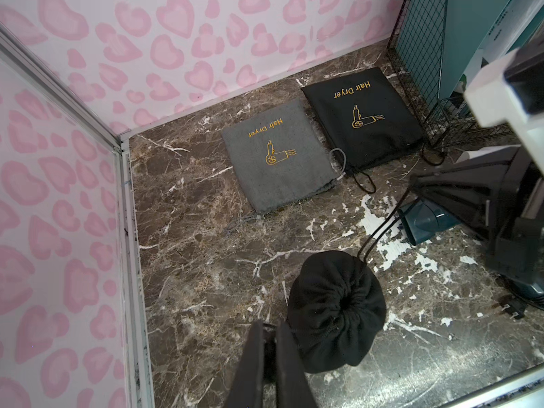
The z-distance from the camera to the point at (194, 278) is 44.9cm.
From the viewpoint of this photo, the point at (395, 204) is 46.3cm away.
From the look of it, the point at (442, 239) is 42.9cm from the camera.
From the viewpoint of this photo, the point at (370, 124) is 52.3cm away.
Seen from the camera, the point at (373, 108) lies at a depth of 54.1cm.
